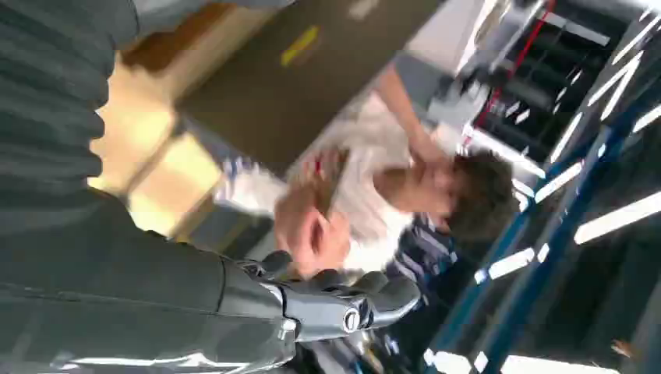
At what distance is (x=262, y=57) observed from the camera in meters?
0.466

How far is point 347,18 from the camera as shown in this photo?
1.522ft

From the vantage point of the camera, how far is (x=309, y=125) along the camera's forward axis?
38.8 cm

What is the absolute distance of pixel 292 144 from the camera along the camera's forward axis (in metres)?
0.380

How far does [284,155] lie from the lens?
14.76 inches

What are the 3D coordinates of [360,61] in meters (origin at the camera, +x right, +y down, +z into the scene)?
(0.037, -0.159, 0.417)

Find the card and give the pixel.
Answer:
[321, 180]

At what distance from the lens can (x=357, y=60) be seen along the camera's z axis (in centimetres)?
41.8

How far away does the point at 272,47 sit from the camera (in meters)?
0.471

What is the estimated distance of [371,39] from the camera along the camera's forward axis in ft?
1.412

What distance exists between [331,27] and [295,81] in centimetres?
10.3

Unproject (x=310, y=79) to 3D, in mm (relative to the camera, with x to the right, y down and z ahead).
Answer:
(-25, -137, 422)
